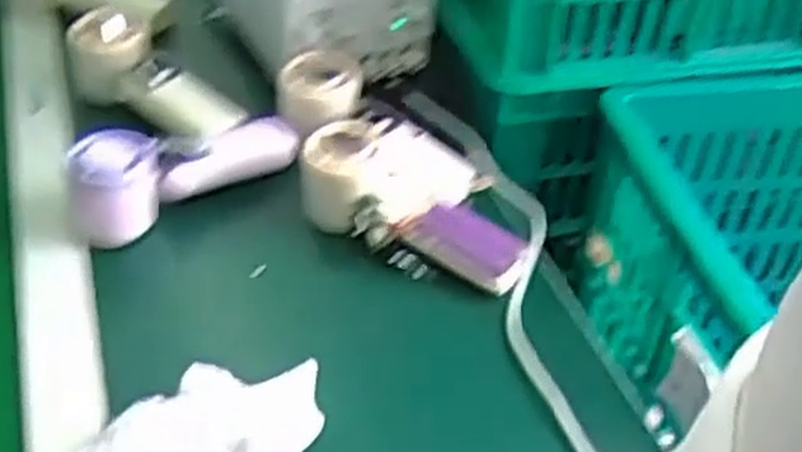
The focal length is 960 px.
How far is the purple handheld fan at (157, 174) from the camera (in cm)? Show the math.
Opposite edges: (73, 227), (285, 123)
Actual span ≈ 16.5 cm
Span in the image = √((285 - 73)² + (227 - 123)²) = 236 px
Distance from the camera = focal length × actual span / span in the image = 960 × 16.5 / 236 = 67.1 cm
